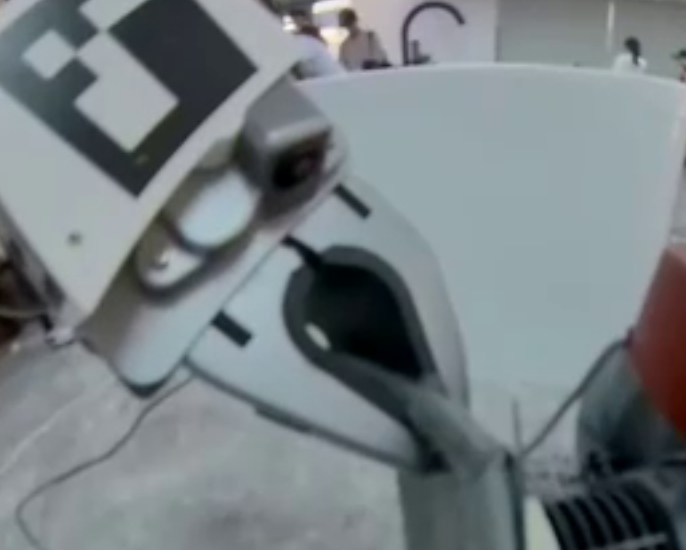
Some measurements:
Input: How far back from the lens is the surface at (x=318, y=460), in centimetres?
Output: 69.1 centimetres
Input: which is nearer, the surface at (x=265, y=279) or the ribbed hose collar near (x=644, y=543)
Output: the ribbed hose collar near (x=644, y=543)
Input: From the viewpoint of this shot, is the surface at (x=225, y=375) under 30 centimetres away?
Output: yes
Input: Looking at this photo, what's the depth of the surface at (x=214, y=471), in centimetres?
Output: 74.3 centimetres
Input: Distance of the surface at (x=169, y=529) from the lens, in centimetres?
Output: 63.5 centimetres
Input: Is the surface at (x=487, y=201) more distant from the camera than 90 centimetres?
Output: no
